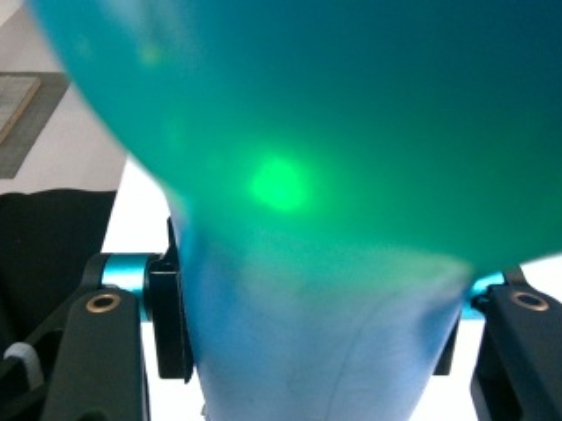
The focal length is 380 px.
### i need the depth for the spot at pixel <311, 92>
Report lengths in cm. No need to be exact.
5

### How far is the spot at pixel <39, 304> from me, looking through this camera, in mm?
312

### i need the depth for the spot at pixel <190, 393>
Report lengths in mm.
183

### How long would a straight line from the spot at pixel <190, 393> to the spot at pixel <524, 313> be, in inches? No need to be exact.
6

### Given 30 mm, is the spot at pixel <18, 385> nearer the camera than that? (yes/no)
No.

